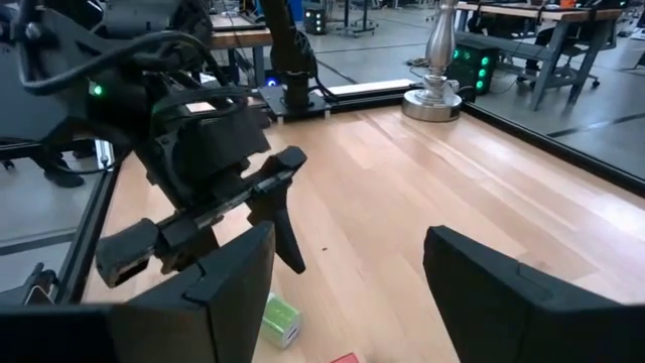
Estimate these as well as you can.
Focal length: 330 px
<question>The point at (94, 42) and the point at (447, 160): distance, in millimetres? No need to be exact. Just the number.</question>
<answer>509</answer>
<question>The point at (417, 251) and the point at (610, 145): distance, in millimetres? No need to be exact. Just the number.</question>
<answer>2977</answer>
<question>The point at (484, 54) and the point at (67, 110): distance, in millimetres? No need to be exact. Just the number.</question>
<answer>3768</answer>
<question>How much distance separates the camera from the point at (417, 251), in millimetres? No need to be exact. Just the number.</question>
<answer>377</answer>
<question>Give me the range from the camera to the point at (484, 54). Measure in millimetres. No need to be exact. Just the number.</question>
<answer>3272</answer>
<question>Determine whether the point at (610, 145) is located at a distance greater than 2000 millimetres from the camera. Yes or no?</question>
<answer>Yes</answer>
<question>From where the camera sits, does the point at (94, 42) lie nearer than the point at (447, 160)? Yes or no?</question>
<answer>Yes</answer>
